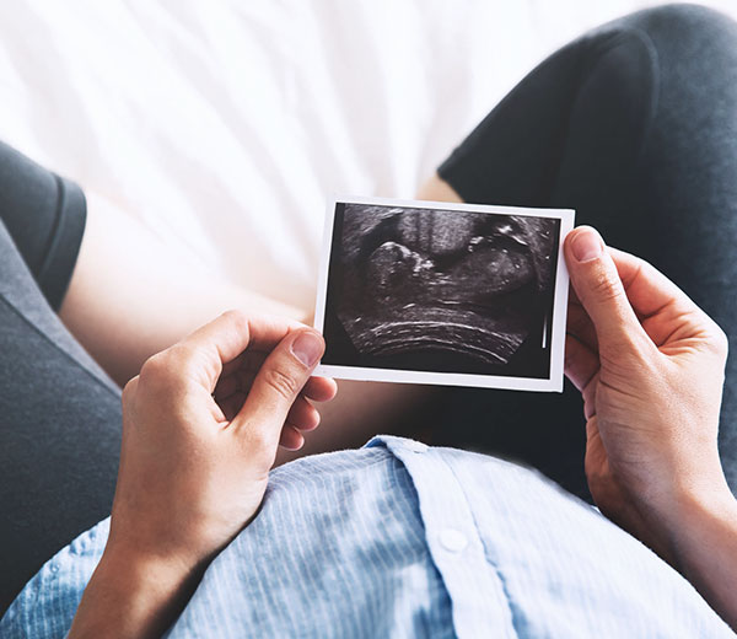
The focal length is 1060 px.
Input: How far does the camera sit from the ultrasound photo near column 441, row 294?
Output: 472 mm
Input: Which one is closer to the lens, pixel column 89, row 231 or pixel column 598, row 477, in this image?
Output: pixel column 598, row 477
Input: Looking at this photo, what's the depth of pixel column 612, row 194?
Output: 539 mm
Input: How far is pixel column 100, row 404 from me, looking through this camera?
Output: 516 mm
